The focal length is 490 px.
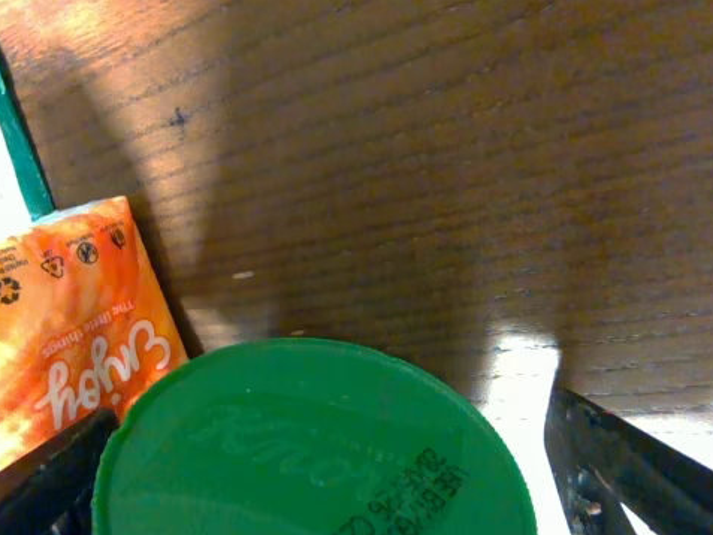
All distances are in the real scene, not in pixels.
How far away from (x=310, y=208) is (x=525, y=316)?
1.82 inches

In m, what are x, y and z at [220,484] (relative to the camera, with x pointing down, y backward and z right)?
(0.029, -0.064, -0.018)

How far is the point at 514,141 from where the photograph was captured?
0.082 metres

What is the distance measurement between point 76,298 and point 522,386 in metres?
0.089

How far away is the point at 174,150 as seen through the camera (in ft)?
0.332

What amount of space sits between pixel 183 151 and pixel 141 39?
23mm

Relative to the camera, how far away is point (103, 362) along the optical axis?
96 millimetres

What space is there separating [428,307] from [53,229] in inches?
2.96

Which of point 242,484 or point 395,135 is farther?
point 395,135

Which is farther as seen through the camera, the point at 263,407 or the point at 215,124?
the point at 215,124

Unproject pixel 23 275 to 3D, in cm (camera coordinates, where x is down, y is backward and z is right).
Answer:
(0.1, -8.2, -5.9)

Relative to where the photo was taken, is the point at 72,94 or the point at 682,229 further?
the point at 72,94

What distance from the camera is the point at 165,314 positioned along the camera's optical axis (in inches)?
4.39

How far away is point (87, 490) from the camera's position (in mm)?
71

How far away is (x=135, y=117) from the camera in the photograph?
0.101m

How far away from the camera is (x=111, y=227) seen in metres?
0.100

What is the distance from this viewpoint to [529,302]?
9.2cm

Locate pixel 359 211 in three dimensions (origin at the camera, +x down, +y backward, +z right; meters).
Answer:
(-0.011, -0.094, 0.000)

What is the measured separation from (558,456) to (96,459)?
3.08 inches

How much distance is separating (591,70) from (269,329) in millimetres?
80

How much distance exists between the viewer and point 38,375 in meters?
0.082
